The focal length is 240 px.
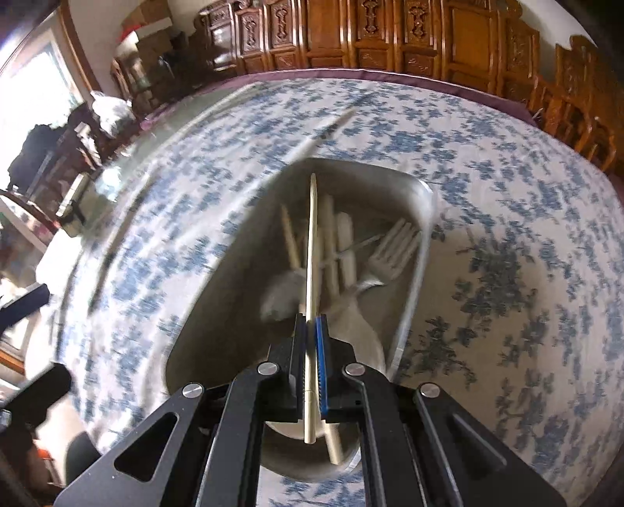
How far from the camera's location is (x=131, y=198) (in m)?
0.322

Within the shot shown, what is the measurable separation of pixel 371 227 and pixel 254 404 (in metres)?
0.172

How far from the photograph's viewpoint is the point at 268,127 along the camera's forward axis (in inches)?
13.75

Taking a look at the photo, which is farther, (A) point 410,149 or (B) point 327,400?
(A) point 410,149

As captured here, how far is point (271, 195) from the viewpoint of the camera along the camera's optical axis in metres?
0.181

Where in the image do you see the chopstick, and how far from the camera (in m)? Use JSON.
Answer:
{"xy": [311, 250], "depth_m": 0.155}

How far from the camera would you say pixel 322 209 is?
211 millimetres

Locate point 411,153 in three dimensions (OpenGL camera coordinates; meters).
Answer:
(0.126, 0.139, -0.261)

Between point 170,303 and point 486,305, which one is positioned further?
point 170,303

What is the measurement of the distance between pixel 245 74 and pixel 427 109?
1.339 metres

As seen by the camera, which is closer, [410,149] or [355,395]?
[355,395]

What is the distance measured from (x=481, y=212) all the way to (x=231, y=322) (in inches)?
10.06

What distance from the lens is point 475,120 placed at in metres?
0.301

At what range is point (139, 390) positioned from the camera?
158mm

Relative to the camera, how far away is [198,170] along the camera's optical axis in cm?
31.7

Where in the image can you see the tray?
[413, 304]

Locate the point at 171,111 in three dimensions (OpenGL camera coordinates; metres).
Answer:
(-0.485, 0.531, -0.610)

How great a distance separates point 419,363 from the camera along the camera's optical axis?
14.5 cm

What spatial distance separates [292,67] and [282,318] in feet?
4.520
